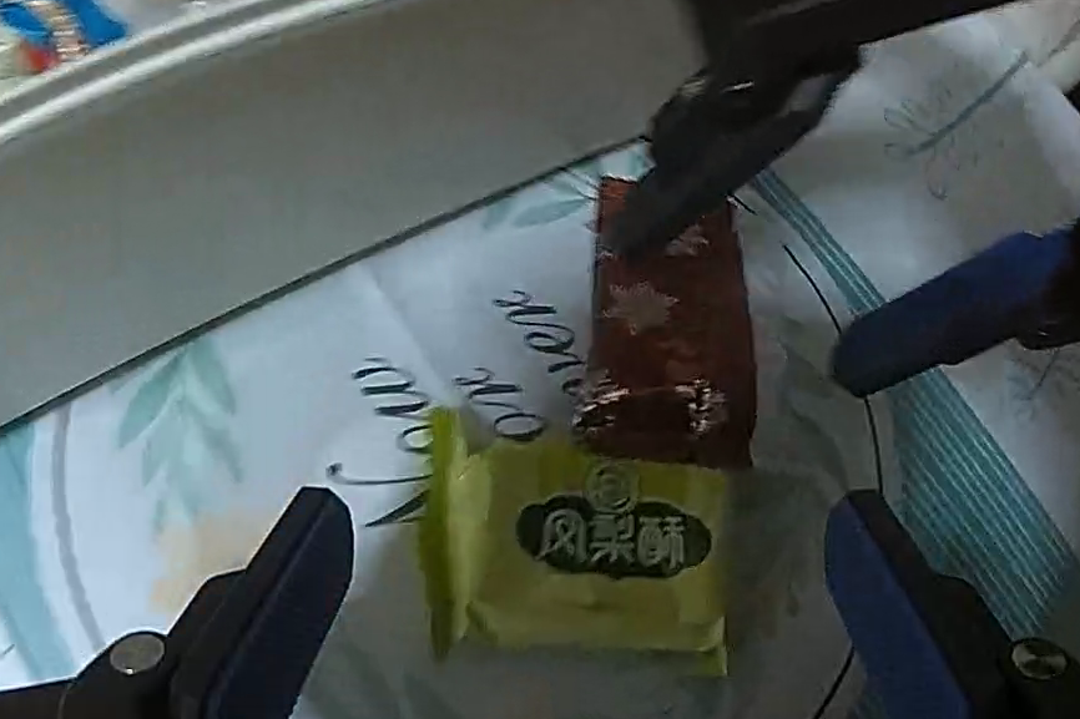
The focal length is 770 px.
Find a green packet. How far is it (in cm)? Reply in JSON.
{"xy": [546, 540], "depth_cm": 14.2}
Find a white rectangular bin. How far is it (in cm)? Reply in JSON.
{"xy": [193, 170], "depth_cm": 9.8}
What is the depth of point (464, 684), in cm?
13.1
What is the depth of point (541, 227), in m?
0.18
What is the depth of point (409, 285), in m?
0.17
